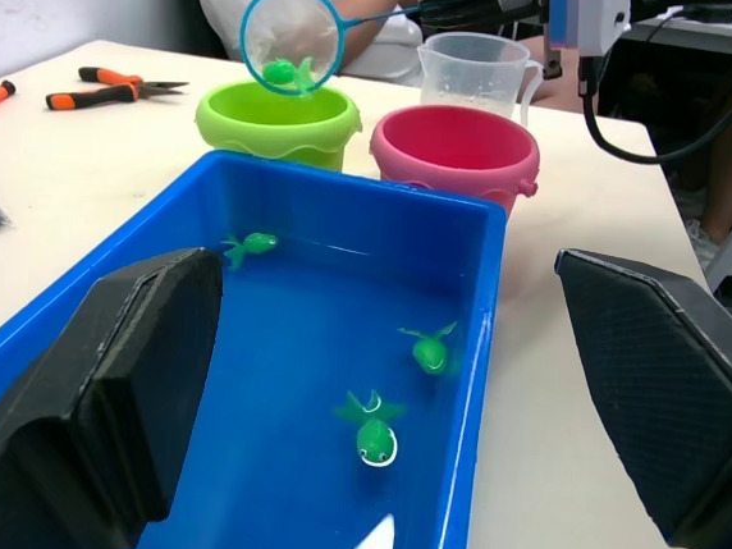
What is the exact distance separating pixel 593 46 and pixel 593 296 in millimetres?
235

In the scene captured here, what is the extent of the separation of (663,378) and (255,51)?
1.137 feet

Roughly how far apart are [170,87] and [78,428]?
0.630 metres

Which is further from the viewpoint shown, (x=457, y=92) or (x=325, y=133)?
(x=457, y=92)

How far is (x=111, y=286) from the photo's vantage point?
0.069 metres

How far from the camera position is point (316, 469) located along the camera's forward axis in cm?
21.5

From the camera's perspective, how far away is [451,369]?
25.6cm

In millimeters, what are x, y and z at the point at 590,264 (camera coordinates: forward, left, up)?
(88, -39, 2)

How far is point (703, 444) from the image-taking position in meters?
0.061

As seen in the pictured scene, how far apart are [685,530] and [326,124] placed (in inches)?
11.76

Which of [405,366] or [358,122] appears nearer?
[405,366]

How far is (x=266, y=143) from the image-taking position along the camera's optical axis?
1.024ft

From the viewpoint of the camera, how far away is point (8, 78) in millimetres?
593

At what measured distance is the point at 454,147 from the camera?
0.365 m

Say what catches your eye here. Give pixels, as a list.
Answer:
- clear cup [477, 72]

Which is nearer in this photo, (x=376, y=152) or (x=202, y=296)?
(x=202, y=296)

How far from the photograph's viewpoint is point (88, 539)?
60 mm

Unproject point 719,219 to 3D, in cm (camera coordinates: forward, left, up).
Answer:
(135.8, -96.4, 15.0)
